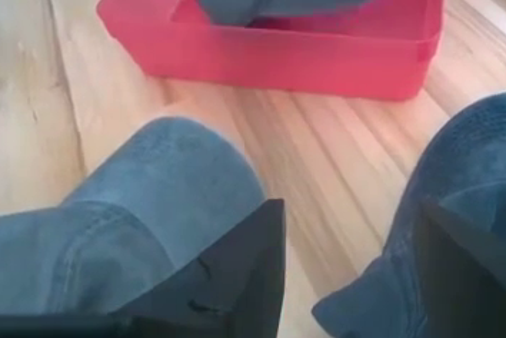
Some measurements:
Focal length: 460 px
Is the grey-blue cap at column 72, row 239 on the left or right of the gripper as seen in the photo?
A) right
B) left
B
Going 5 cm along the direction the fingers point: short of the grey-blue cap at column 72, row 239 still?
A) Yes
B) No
A
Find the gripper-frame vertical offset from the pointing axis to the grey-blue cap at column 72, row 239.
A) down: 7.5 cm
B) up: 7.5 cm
A
